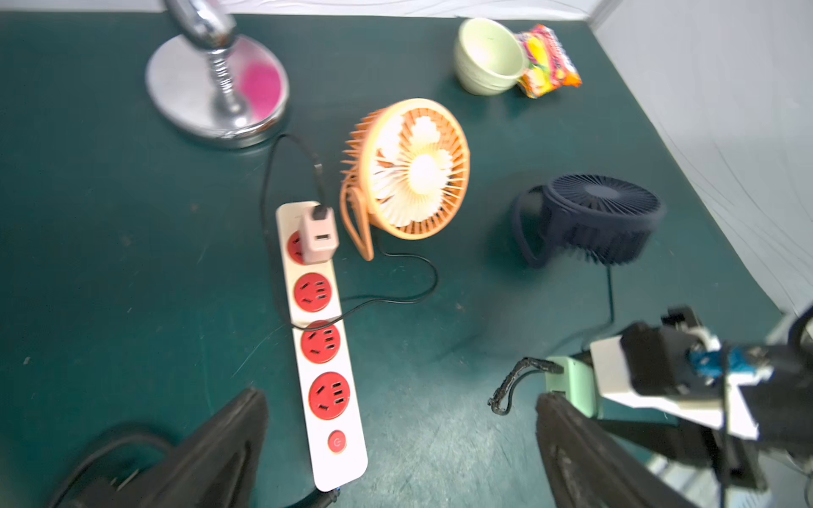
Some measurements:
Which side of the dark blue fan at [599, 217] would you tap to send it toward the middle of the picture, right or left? right
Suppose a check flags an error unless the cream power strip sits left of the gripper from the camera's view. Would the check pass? yes
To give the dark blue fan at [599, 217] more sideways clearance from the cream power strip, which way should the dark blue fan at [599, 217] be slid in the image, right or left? right
